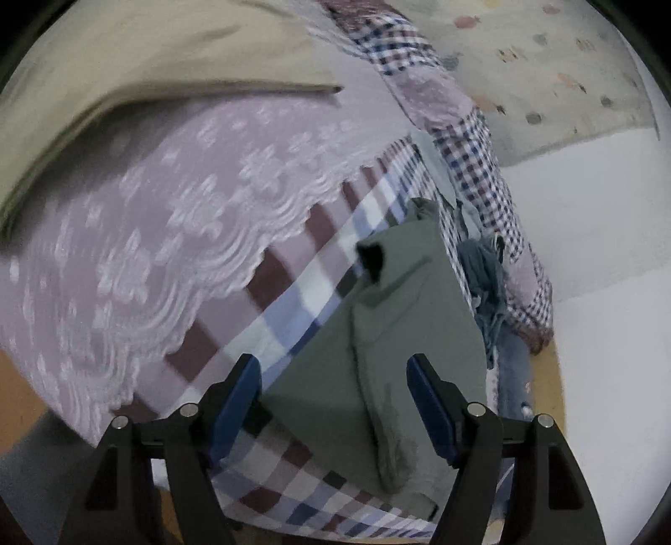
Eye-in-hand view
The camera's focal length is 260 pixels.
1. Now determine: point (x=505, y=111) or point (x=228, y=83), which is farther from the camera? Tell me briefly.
Point (x=505, y=111) is deeper.
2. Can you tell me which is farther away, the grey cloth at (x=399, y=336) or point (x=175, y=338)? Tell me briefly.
The grey cloth at (x=399, y=336) is the farther one.
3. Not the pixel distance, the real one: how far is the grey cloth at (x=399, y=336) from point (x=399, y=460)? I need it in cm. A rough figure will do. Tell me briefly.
Around 11cm, point to point.
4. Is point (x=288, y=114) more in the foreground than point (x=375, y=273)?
yes
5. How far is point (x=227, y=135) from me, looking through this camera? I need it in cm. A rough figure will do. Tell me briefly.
Maybe 10cm.
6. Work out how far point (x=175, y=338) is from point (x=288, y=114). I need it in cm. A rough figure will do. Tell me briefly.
Looks like 15cm.
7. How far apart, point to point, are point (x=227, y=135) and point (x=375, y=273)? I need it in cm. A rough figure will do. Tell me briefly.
It's about 13cm.
